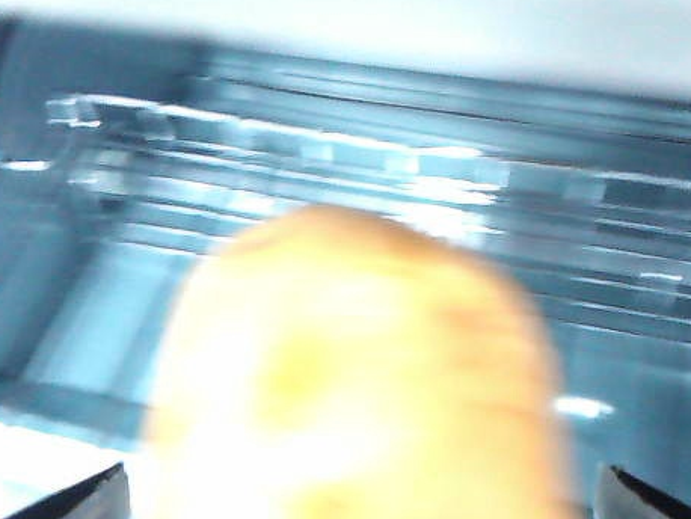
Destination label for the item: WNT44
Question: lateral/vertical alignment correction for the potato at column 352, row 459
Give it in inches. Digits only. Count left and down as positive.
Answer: (0.1, -1.2)

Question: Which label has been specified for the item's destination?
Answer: Label WNT44

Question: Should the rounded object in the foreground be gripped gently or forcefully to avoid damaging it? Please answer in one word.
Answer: Gently

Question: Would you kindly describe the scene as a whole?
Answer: A rounded, pale yellow and tan object fills much of the foreground, and it appears blurred and brightly lit. Behind it are shiny, grey-blue horizontal bars resembling a rack, with a pale surface along the top of the view. Dark tips, probably belonging to the gripper, are visible near the lower corners.

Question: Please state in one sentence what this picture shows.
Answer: The picture shows a blurred, overexposed, rounded yellowish-tan object in front of a grey-blue rack-like structure with shiny bars.

